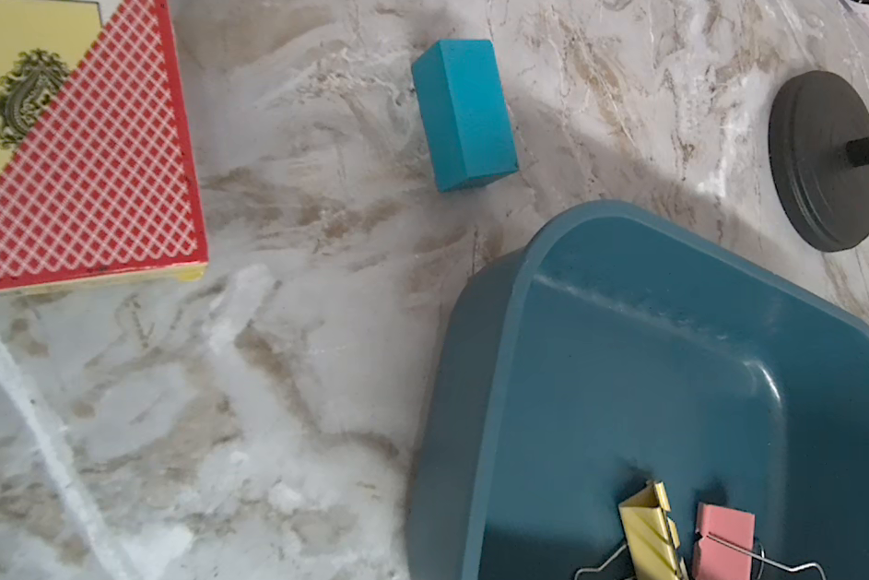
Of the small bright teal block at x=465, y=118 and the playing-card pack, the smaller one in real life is the small bright teal block.
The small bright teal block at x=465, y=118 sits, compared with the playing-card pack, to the right in the photo.
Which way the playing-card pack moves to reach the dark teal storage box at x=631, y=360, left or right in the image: right.
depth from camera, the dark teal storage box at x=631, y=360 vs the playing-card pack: farther
